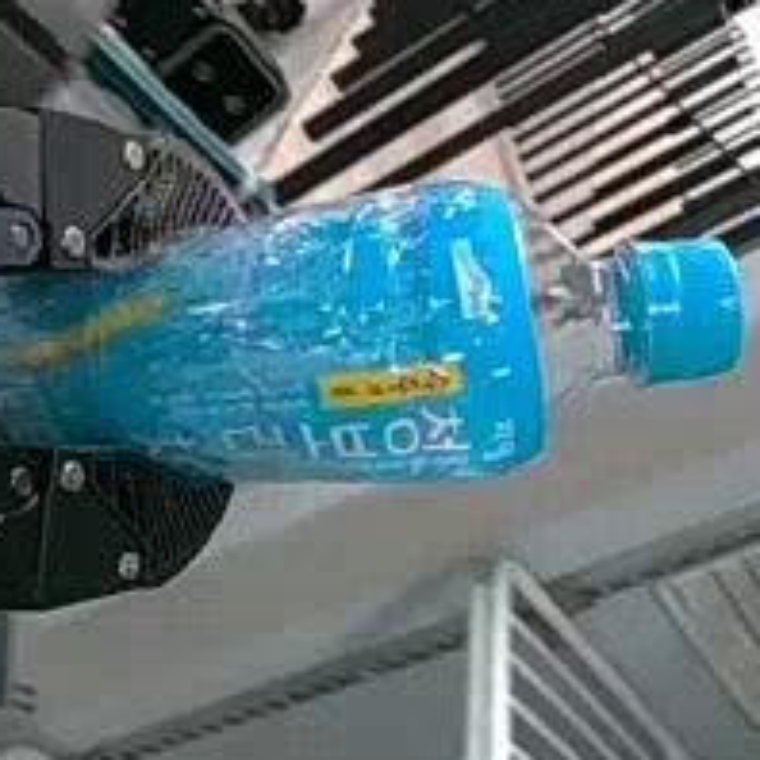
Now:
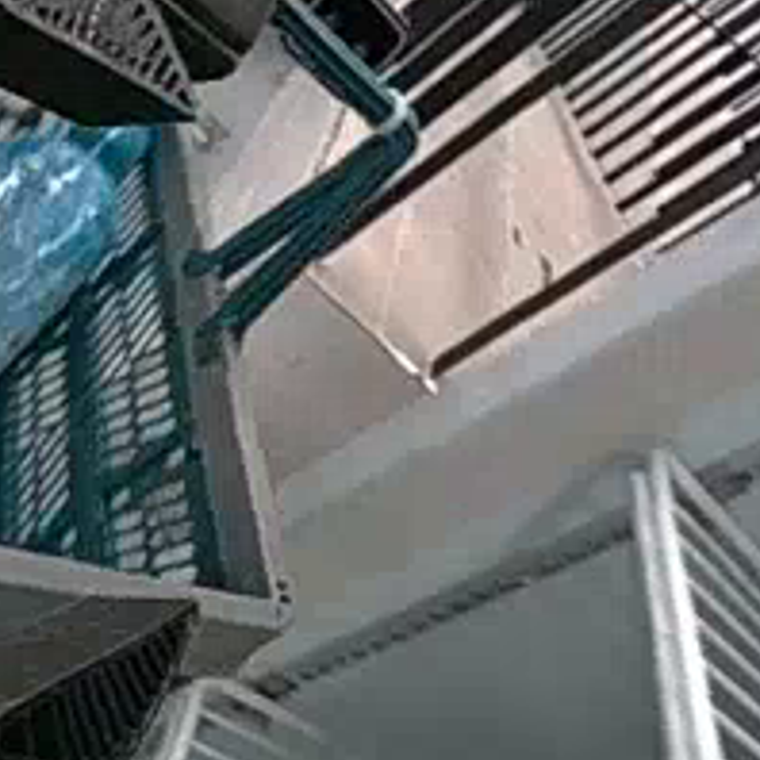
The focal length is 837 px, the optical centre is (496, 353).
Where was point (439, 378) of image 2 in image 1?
hidden
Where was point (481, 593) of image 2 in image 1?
[321, 683]
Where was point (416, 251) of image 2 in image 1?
hidden
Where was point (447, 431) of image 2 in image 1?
[279, 527]
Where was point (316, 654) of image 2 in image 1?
[146, 732]
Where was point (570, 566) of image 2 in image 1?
[414, 663]
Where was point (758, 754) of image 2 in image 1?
out of view
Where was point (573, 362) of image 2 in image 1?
hidden
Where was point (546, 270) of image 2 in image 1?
hidden
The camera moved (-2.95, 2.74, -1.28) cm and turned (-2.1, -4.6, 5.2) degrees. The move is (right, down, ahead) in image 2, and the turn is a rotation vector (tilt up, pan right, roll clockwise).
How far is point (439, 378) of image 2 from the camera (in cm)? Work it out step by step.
In image 1: hidden, so can't triangulate
Estimated depth ≈ 138.6 cm
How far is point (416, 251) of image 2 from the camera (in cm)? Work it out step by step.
In image 1: hidden, so can't triangulate
Estimated depth ≈ 155.9 cm
